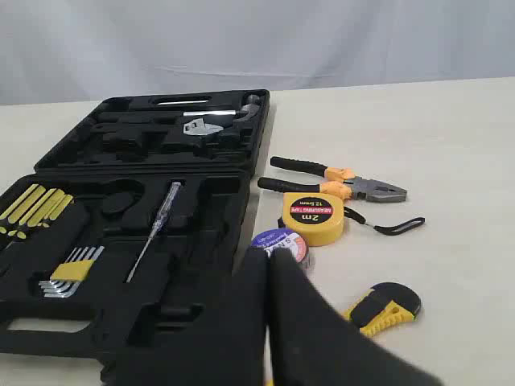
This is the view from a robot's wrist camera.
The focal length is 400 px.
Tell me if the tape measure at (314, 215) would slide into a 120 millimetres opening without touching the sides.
Yes.
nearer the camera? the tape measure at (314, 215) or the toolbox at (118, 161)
tape measure
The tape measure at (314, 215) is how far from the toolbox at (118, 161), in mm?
251
